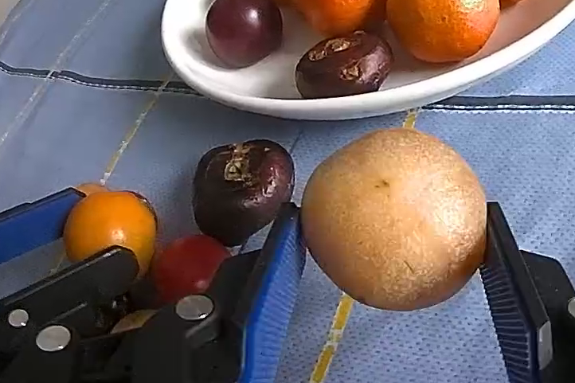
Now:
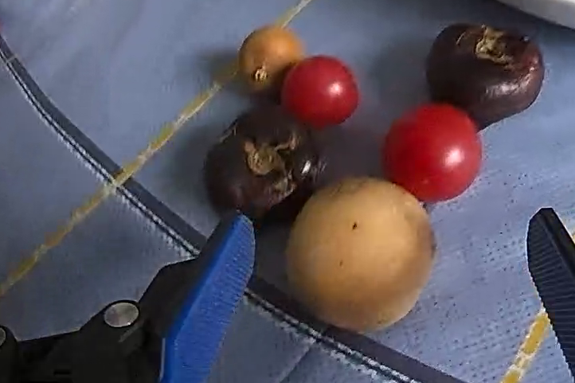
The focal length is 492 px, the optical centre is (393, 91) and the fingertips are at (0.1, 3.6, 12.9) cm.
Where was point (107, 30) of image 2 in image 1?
out of view
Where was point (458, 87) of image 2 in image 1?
[211, 213]
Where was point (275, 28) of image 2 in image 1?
[97, 181]
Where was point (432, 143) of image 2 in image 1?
[181, 277]
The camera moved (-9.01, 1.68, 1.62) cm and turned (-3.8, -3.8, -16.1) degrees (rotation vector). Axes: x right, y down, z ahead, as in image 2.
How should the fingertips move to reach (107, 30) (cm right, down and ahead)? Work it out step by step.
Same point in image 1: out of view, so can't triangulate
Depth by eye ≈ 24.9 cm
Right of the camera ≈ -16.6 cm
Down from the camera ≈ -3.5 cm
From the fingertips = (right, down, depth) - fingertips = (-16.6, -3.5, 24.9) - (0.1, 3.6, 12.9) = (-16.7, -7.1, 12.0) cm
Between the fingers? no
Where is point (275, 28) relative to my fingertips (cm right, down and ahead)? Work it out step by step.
Same point in image 1: (97, 181)
Lens distortion: too large to triangulate
Depth by eye ≈ 19.0 cm
Right of the camera ≈ -4.7 cm
Down from the camera ≈ -2.5 cm
From the fingertips = (right, down, depth) - fingertips = (-4.7, -2.5, 19.0) - (0.1, 3.6, 12.9) = (-4.8, -6.1, 6.1) cm
Between the fingers? no
